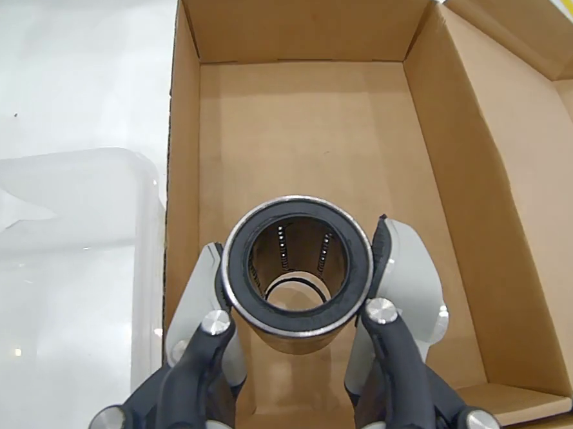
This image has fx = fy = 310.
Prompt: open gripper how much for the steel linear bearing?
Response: 2.1 in

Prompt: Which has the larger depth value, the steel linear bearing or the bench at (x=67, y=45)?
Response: the bench

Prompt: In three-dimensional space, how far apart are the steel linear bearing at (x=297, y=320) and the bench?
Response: 15.0 in

